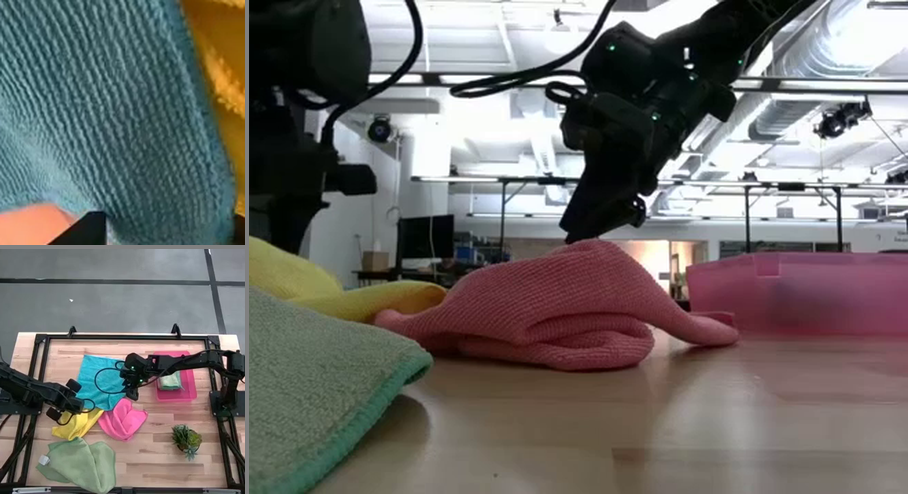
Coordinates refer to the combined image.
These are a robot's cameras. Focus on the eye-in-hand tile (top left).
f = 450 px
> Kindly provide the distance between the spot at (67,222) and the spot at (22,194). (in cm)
2.0 cm
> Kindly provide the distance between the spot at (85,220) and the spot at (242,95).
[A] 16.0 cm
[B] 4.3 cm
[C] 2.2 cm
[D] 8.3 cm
[B] 4.3 cm
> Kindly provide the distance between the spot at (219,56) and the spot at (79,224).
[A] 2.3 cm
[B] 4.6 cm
[B] 4.6 cm
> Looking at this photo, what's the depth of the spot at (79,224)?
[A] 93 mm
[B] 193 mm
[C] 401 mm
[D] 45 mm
[A] 93 mm
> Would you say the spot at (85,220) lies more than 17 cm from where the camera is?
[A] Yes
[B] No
[B] No
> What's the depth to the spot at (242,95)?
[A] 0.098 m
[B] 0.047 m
[A] 0.098 m
